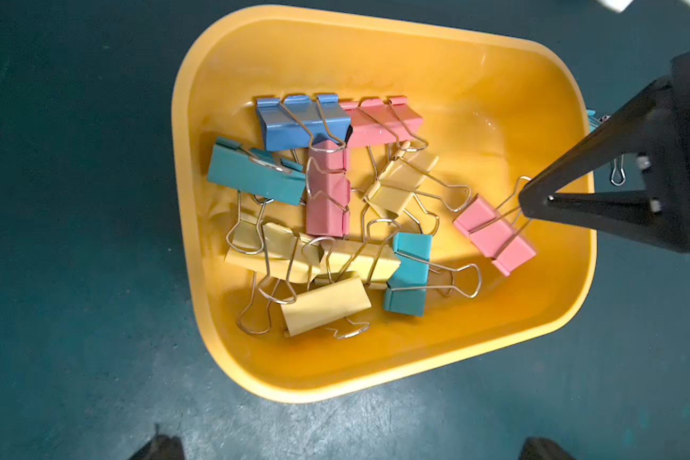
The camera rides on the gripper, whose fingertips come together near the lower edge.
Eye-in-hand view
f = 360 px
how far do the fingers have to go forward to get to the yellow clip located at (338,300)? 10.8 cm
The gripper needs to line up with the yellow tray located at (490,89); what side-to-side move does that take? 9.4 cm to the right
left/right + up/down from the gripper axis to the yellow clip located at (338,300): 0.8 cm to the left / 2.4 cm down
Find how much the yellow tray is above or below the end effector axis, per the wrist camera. 7.3 cm up
